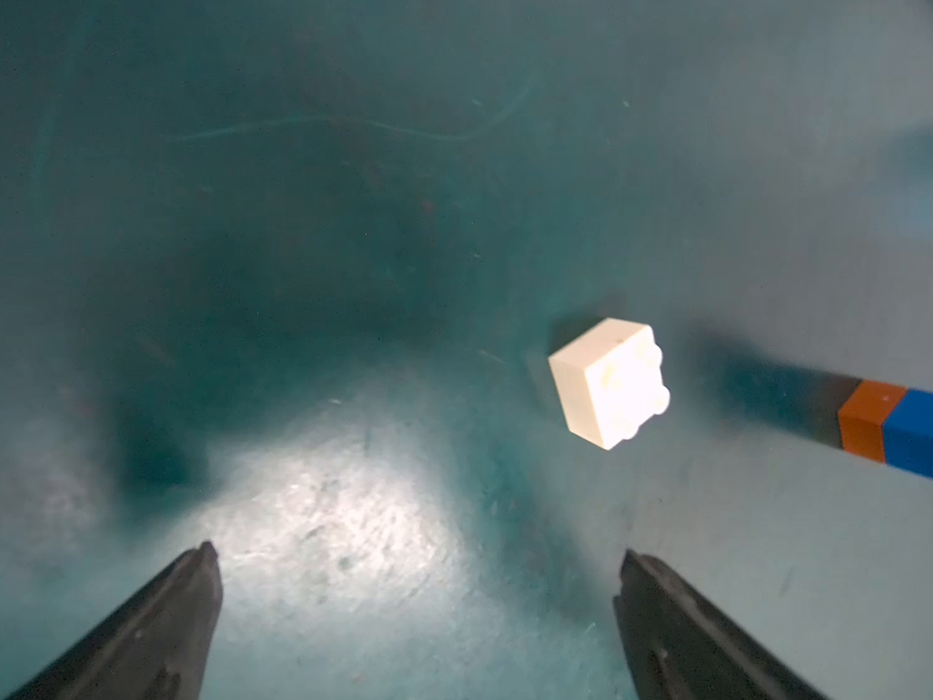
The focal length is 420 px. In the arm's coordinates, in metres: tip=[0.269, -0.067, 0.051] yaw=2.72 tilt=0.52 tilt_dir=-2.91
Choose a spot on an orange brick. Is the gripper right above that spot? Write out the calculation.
Orange brick: at (863, 413)
Where the gripper would land: (366, 491)
Error right in the image ~ 0.287 m
Error up in the image ~ -0.012 m (measured parallel to the ground, though from here the point appears above the landing spot)
Image right, in the arm's axes = (cos(yaw), sin(yaw)) = (cos(2.72), sin(2.72)) = (-0.912, 0.409)
Image up, in the arm's axes = (-sin(yaw), cos(yaw)) = (-0.409, -0.912)
Move = error right * image right + error up * image up = 0.287 * (-0.912, 0.409) + (-0.012) * (-0.409, -0.912) = (-0.257, 0.128) m
Target = tip + move = (0.269, -0.067) + (-0.257, 0.128) = (0.012, 0.061) m
Length of the move = sqrt((-0.257)**2 + 0.128**2) = 0.287 m
Lined up (within 0.02 m)? 0.287 >= 0.02, so no
